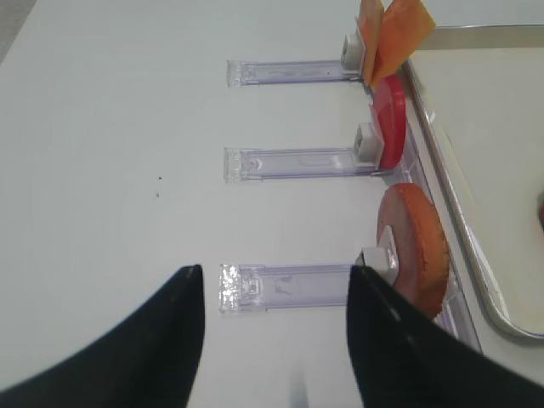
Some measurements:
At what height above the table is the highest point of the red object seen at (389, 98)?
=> 3.2in.
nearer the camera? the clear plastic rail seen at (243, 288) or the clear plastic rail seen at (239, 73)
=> The clear plastic rail seen at (243, 288).
